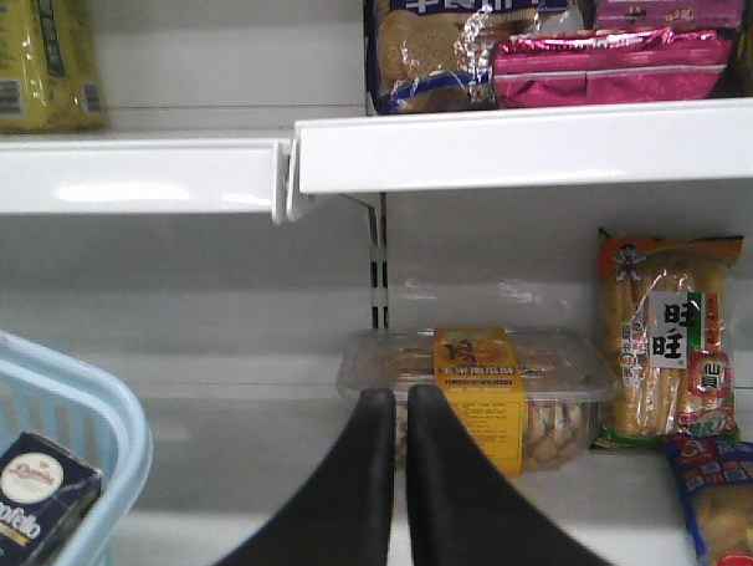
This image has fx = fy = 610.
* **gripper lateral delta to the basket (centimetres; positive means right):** -18.0
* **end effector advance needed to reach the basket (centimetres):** 18.7
